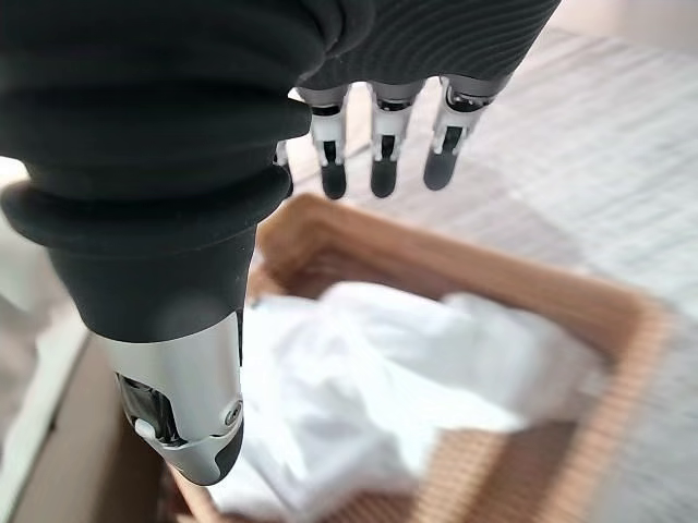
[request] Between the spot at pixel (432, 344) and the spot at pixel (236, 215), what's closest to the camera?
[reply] spot at pixel (236, 215)
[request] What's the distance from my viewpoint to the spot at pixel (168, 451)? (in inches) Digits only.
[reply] 3.9
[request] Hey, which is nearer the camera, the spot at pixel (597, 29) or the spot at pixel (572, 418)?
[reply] spot at pixel (572, 418)
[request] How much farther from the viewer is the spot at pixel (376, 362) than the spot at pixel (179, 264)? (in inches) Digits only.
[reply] 11.1
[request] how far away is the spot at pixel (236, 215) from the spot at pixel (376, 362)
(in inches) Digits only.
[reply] 12.2
